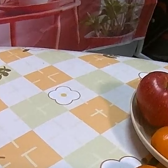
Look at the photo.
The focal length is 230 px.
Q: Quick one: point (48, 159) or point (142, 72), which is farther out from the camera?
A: point (142, 72)
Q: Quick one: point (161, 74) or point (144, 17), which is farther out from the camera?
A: point (144, 17)
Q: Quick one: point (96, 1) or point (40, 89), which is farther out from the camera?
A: point (96, 1)
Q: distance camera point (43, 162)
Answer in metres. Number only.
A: 0.224
